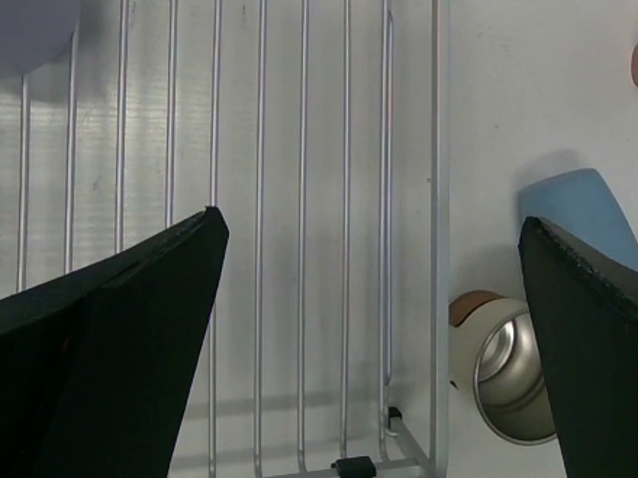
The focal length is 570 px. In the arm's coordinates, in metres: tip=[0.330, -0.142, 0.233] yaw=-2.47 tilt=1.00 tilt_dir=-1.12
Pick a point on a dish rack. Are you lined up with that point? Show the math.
Dish rack: pixel (74, 161)
Going straight down, the gripper lands at: (271, 212)
Offset right in the image ≈ -0.112 m
Offset up in the image ≈ 0.028 m
Image right, in the arm's axes = (cos(yaw), sin(yaw)) = (cos(-2.47), sin(-2.47)) = (-0.783, -0.622)
Image up, in the arm's axes = (-sin(yaw), cos(yaw)) = (0.622, -0.783)
Move = offset right * image right + offset up * image up = -0.112 * (-0.783, -0.622) + 0.028 * (0.622, -0.783) = (0.105, 0.048) m
Goal = tip + move = (0.330, -0.142) + (0.105, 0.048) = (0.435, -0.094) m
Length of the move = sqrt(0.105^2 + 0.048^2) = 0.115 m
Lined up (within 0.02 m)? 0.115 >= 0.02, so no
